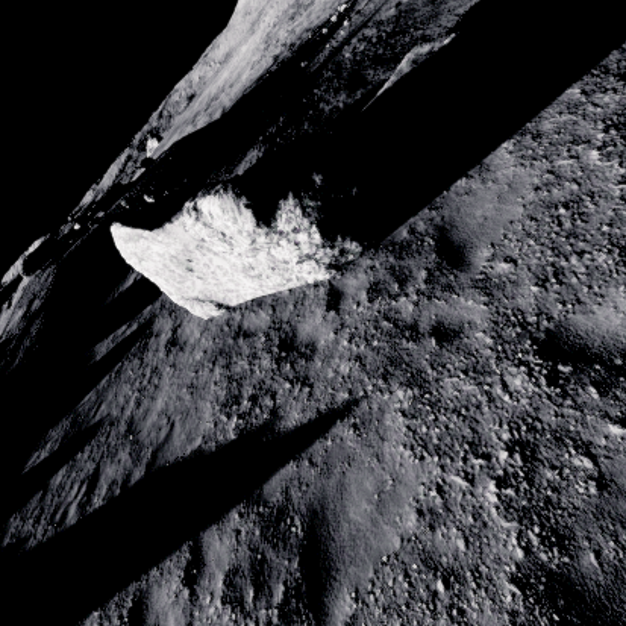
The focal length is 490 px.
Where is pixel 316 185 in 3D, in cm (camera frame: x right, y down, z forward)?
(3, -186, 709)

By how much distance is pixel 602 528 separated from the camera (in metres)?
3.48

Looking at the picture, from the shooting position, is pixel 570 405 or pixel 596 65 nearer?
pixel 570 405

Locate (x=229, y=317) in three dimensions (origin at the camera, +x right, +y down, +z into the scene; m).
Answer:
(-1.70, 0.09, 9.71)

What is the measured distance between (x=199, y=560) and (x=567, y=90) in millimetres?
7964

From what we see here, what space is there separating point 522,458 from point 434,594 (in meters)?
1.31

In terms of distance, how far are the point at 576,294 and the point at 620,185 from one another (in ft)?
4.71

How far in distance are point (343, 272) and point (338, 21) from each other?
22.2 metres

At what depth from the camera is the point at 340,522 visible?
16.1ft

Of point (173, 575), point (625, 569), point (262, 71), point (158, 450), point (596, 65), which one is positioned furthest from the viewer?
point (262, 71)

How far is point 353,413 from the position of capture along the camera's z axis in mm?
5747

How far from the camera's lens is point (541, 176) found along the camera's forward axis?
20.2 feet

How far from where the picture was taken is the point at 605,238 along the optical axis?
4.97 meters

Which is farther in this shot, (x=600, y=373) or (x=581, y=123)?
(x=581, y=123)

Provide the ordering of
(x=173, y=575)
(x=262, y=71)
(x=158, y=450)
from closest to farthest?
(x=173, y=575), (x=158, y=450), (x=262, y=71)

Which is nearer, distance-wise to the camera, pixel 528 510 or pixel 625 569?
pixel 625 569

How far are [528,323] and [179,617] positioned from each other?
5.05 metres

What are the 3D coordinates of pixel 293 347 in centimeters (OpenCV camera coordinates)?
(-32, 54, 748)

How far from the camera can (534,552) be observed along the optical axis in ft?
12.0

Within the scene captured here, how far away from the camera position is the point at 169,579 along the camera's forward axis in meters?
6.02

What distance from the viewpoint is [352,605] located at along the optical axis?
428 cm

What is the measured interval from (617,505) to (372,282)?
14.0 ft

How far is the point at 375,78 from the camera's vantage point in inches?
544
